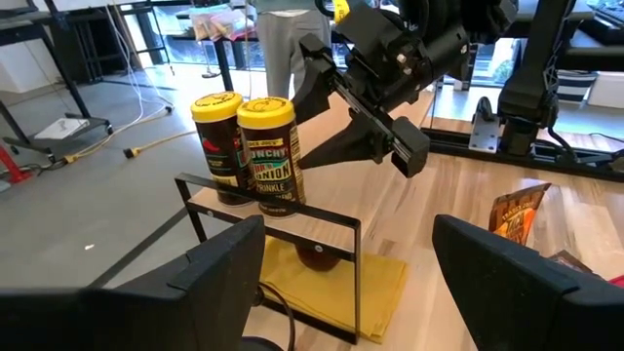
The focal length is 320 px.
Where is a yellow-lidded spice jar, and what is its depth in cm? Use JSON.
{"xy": [213, 108], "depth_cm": 27.4}
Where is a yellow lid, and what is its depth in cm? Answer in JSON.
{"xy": [267, 112], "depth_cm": 25.6}
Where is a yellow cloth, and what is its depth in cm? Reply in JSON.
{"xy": [317, 292], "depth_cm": 40.3}
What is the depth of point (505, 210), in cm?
36.4
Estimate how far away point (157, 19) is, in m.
3.651
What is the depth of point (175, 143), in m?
2.496
